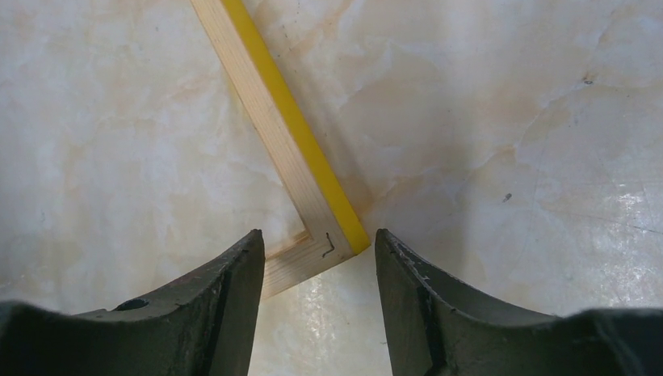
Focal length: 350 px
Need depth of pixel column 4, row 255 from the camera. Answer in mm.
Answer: approx. 278 mm
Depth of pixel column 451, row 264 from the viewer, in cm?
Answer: approx. 14.0 cm
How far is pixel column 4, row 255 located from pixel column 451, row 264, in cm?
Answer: approx. 34.3 cm
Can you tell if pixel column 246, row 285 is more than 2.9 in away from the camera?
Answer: yes
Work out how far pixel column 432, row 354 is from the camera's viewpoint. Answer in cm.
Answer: approx. 7.3 cm
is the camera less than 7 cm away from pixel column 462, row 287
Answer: no
